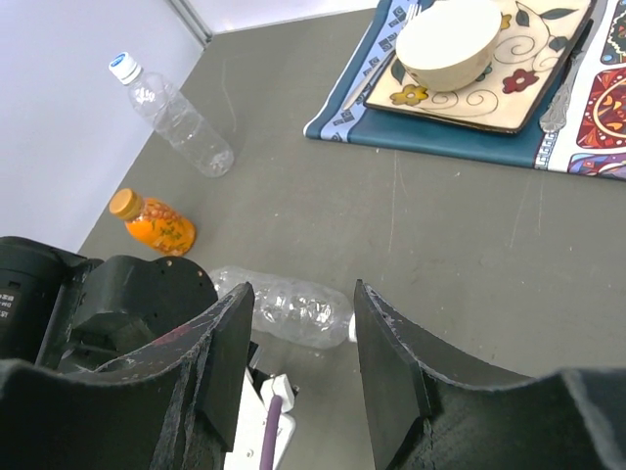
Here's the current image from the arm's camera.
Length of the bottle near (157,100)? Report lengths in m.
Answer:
Maybe 0.21m.
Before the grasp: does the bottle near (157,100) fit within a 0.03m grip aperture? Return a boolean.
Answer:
false
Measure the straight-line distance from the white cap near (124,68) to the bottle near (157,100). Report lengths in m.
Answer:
The distance is about 0.05m.
